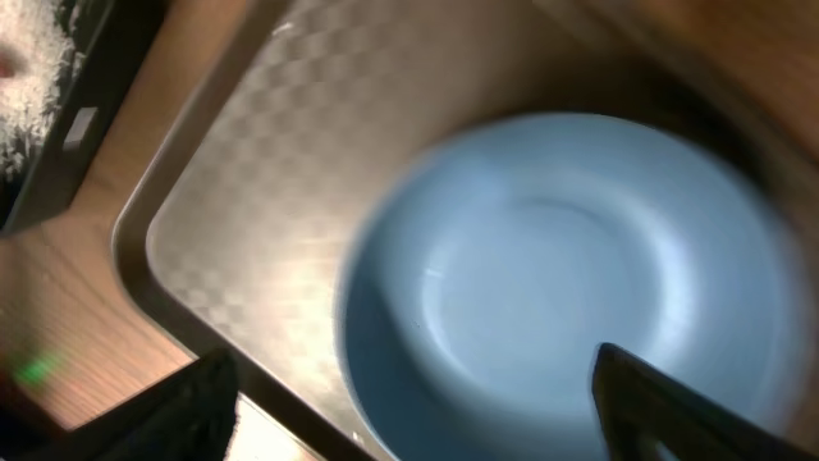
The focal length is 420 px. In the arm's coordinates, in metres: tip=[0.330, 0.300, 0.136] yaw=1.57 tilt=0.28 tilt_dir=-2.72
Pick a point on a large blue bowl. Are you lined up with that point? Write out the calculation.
Large blue bowl: pixel (570, 236)
Where the gripper would land: (436, 247)
Error right in the image ≈ 0.072 m
Error up in the image ≈ 0.008 m
Image right, in the arm's axes = (cos(yaw), sin(yaw)) = (cos(1.57), sin(1.57)) = (0.001, 1.000)
Image up, in the arm's axes = (-sin(yaw), cos(yaw)) = (-1.000, 0.001)
Move = error right × image right + error up × image up = 0.072 × (0.001, 1.000) + 0.008 × (-1.000, 0.001) = (-0.008, 0.072) m
Goal = tip + move = (0.330, 0.300) + (-0.008, 0.072) = (0.322, 0.372) m
Distance to move = √((-0.008)² + 0.072²) = 0.072 m
Lined up (within 0.02 m)? 0.072 ≥ 0.02, so no
